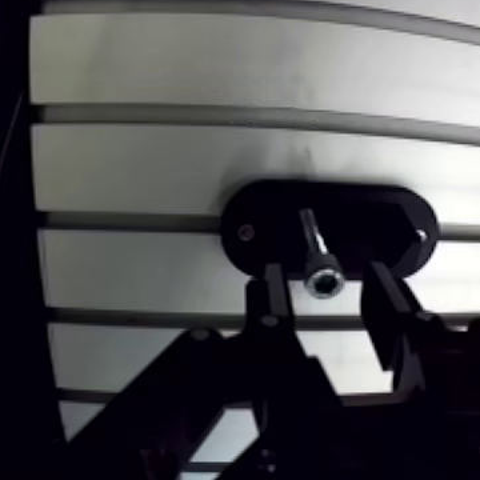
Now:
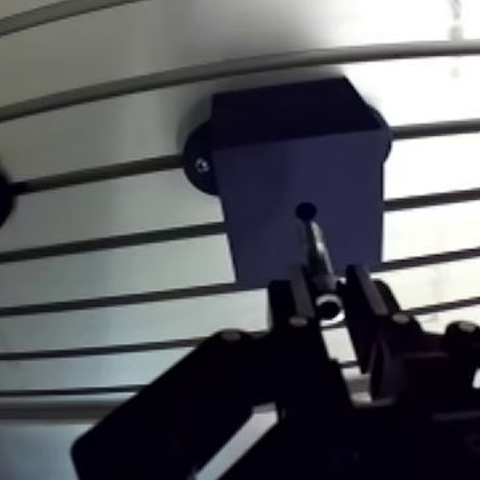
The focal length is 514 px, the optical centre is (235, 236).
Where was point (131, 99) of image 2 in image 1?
out of view
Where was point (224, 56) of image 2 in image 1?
out of view
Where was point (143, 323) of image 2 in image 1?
hidden
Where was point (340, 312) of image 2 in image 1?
on the gripper
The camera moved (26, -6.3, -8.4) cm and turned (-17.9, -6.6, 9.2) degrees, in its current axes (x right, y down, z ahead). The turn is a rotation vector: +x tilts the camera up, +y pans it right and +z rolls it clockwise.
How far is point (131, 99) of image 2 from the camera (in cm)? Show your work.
In image 1: out of view, so can't triangulate
Depth ~ 27.1 cm
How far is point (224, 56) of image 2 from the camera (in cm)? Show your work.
In image 1: out of view, so can't triangulate
Depth ~ 25.7 cm
